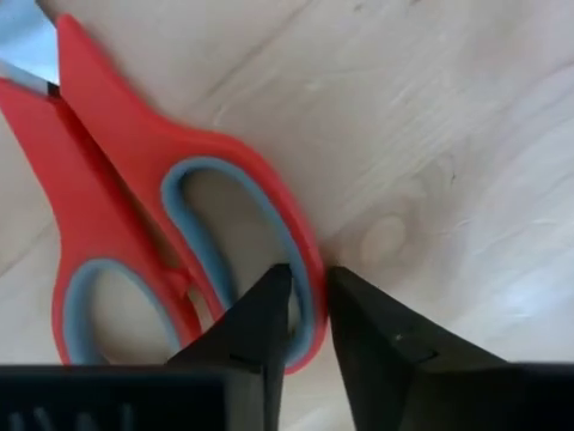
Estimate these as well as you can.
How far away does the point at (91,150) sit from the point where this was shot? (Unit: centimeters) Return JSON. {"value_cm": 8.9}
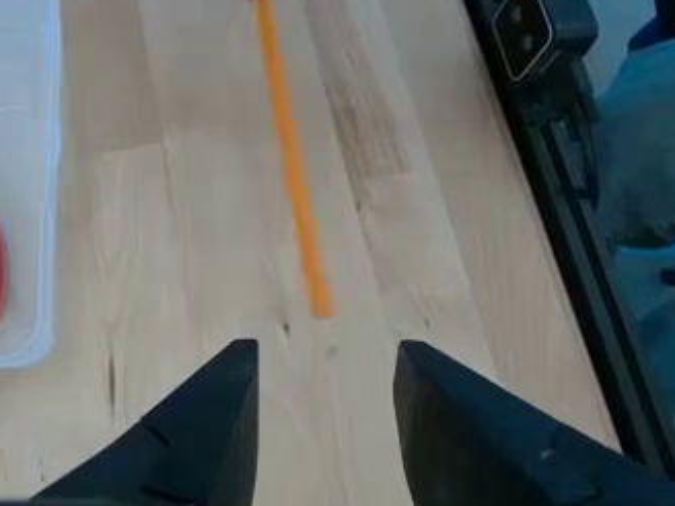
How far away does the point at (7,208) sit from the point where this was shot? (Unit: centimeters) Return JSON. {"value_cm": 33.0}
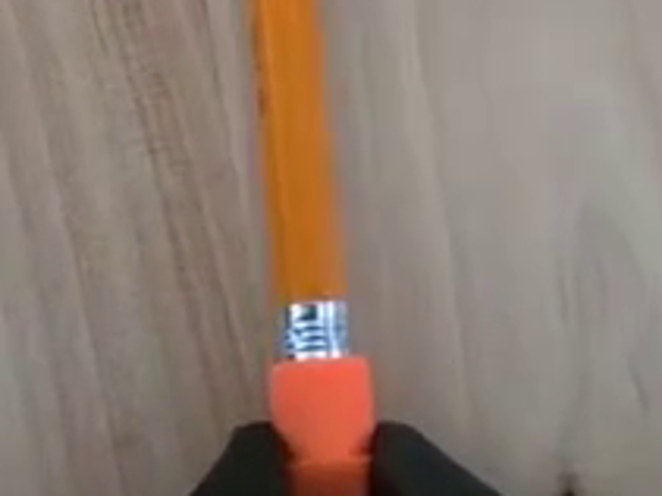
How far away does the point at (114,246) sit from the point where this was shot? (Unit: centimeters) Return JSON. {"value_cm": 9.2}
